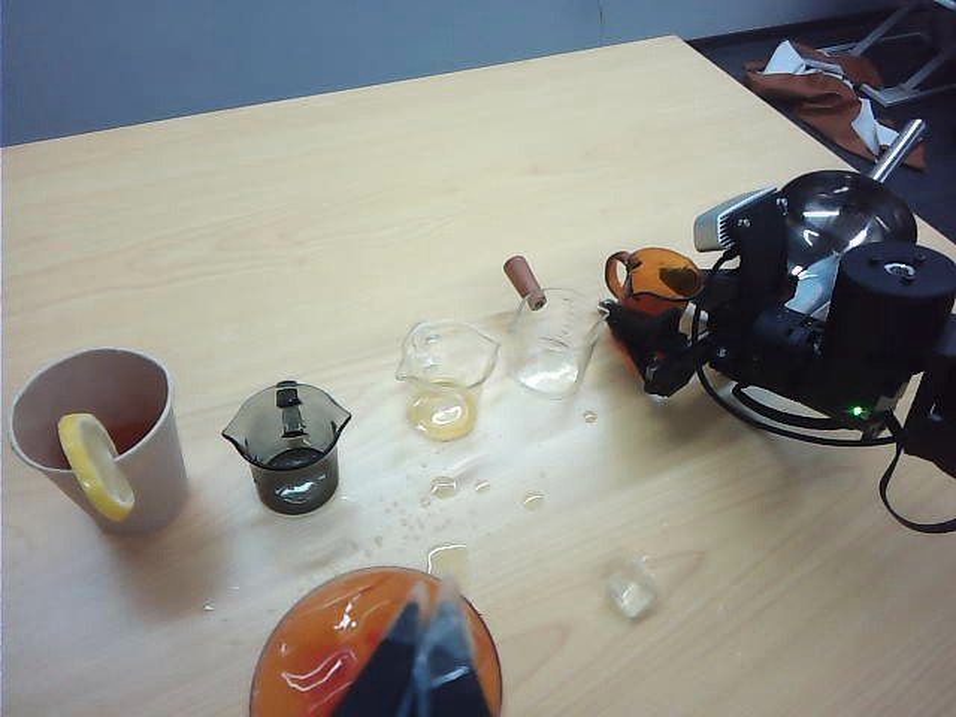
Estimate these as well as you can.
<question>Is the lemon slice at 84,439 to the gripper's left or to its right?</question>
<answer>left</answer>
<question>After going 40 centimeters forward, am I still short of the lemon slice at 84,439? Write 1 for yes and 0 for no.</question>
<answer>0</answer>
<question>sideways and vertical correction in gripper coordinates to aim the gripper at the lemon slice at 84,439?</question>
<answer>left: 17.0 centimeters, then down: 9.5 centimeters</answer>
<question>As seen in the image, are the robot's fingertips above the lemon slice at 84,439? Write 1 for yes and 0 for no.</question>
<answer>0</answer>
